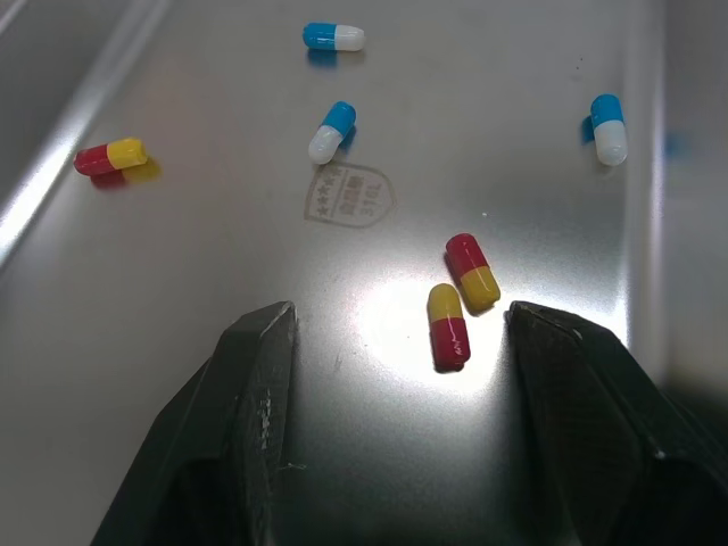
> distance camera the spot at (123, 74)
Depth: 14.7 cm.
> Can you tell if the spot at (115, 96) is more than 6 cm away from the camera? Write 1 for yes and 0 for no.
1
> distance the spot at (159, 255) and the spot at (116, 167)
Somewhere around 3.0 cm.
> How far from the camera would you say the spot at (96, 118) is?
It's roughly 13.9 cm from the lens.
> What distance is the spot at (258, 332) from the camera at?
Estimated at 8.4 cm.
> Compute the norm of the vector from the spot at (258, 332) to the spot at (96, 118).
Somewhere around 10.5 cm.
> Is the spot at (116, 167) less than 17 cm out from the lens? Write 1 for yes and 0 for no.
1
> How far from the camera would you say the spot at (302, 307) is?
Depth: 11.0 cm.
